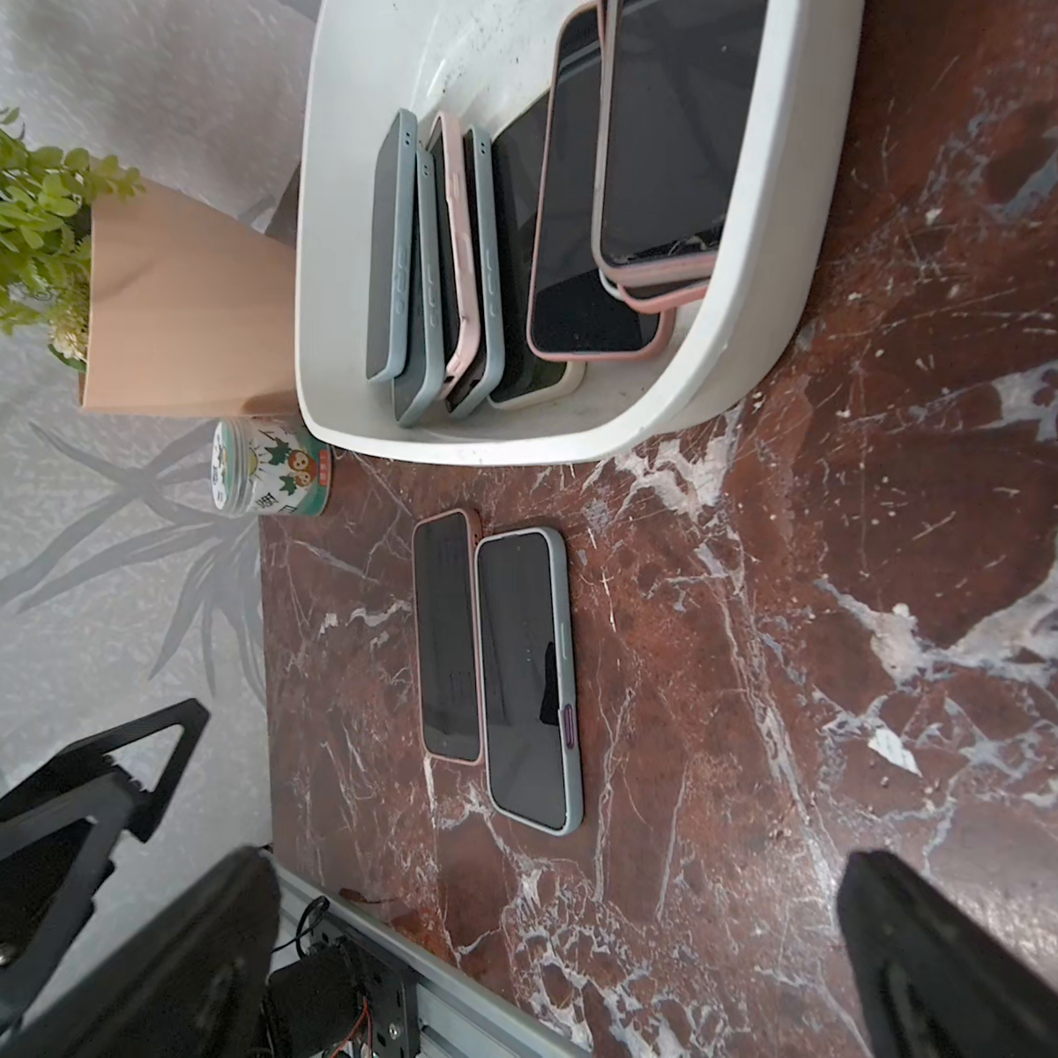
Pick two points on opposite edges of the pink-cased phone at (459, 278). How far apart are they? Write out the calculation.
Actual size ≈ 14.6 cm
Edge pixels: (458, 121), (461, 375)
Size in the image = √((461 − 458)² + (375 − 121)²) = 254 px
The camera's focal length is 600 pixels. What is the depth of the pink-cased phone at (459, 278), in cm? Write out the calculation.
Distance from the camera = focal length × actual size / size in the image = 600 × 14.6 / 254 = 34.5 cm
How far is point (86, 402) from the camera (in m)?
0.497
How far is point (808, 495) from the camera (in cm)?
22.1
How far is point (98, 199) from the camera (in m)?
0.446
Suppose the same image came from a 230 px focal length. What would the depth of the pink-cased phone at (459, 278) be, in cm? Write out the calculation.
Distance from the camera = focal length × actual size / size in the image = 230 × 14.6 / 254 = 13.2 cm
